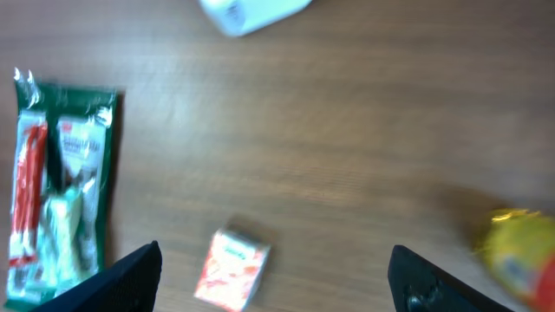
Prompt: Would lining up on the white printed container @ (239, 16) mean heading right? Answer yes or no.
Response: no

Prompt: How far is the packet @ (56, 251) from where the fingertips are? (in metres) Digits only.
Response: 0.322

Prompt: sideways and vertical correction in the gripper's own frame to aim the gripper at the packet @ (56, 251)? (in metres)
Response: left 0.238, down 0.150

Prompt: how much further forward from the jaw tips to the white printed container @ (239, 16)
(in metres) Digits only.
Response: 0.208

